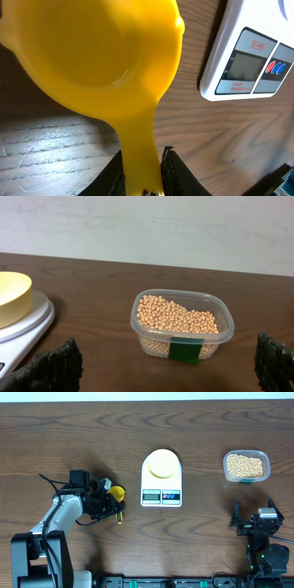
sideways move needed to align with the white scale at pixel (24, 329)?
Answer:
22 cm to the left
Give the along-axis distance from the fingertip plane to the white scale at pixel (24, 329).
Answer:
around 15 cm
